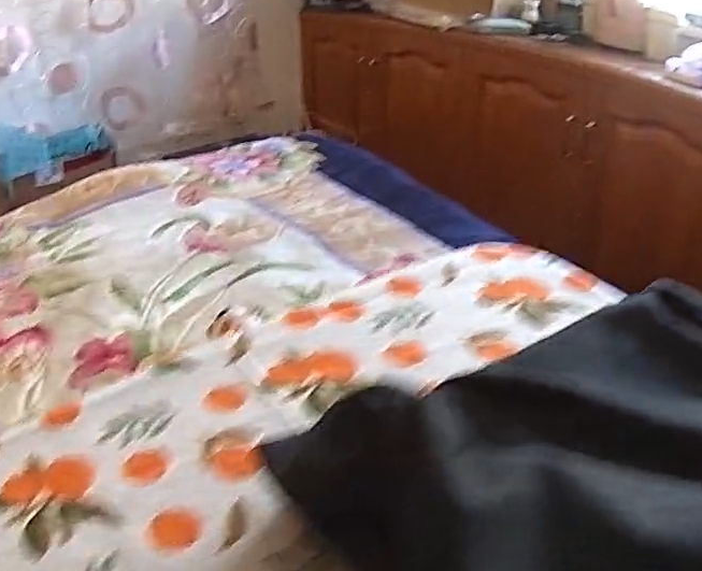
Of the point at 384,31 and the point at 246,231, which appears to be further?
the point at 384,31

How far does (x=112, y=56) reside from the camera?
1.733m

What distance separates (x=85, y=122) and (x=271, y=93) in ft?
1.948

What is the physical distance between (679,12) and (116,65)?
146.7cm

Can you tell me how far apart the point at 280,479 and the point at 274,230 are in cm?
81.6

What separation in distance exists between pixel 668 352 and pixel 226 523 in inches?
8.97

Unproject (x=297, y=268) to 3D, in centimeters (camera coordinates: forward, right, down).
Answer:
(92.6, -7.4, -2.5)

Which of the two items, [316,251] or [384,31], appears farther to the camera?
[384,31]

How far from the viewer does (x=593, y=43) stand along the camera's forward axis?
1512mm

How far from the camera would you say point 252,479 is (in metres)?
0.247

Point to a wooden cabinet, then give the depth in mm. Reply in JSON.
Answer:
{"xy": [556, 129], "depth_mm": 1420}

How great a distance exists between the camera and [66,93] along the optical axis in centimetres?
170.2

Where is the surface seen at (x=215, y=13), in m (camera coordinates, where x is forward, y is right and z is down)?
(1.842, -0.398, -0.826)

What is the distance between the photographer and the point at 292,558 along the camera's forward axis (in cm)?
21.5

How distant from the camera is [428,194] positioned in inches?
46.14

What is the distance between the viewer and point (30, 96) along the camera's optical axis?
1.650 m

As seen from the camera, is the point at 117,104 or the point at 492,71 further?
the point at 117,104

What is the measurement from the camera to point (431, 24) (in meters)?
1.636
